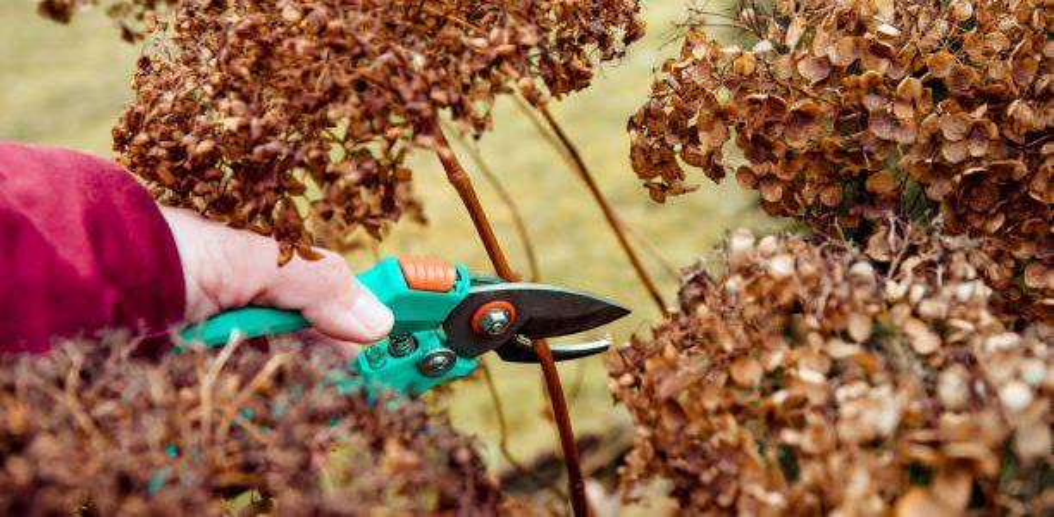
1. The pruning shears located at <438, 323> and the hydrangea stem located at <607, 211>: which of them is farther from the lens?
the hydrangea stem
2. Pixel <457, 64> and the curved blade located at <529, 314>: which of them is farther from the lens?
the curved blade located at <529, 314>
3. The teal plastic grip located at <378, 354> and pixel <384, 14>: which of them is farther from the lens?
the teal plastic grip located at <378, 354>
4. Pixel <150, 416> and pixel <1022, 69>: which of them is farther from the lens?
pixel <1022, 69>
